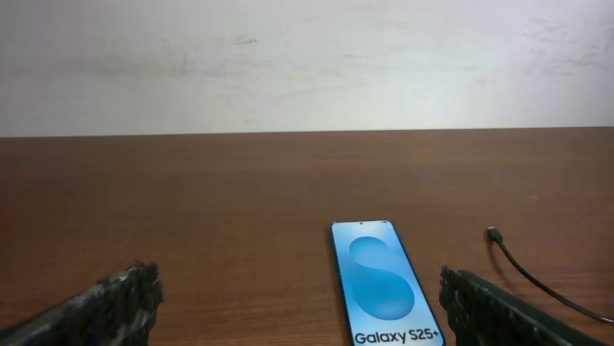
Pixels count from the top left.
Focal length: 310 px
[INFO] point (102,86) vs point (297,283) farther: point (102,86)
[INFO] point (511,152) camera depth (m): 0.560
[INFO] distance camera to point (237,230) (m): 0.369
[INFO] distance between the white wall at (289,58) and point (511,152) (m): 0.437
[INFO] which nearer point (571,256) vs the white wall at (289,58): point (571,256)
[INFO] camera-to-point (389,115) distance (m): 0.629
[INFO] depth to point (299,94) (m): 0.595
[INFO] Euclidean point (237,230)–point (299,94) (m): 0.321
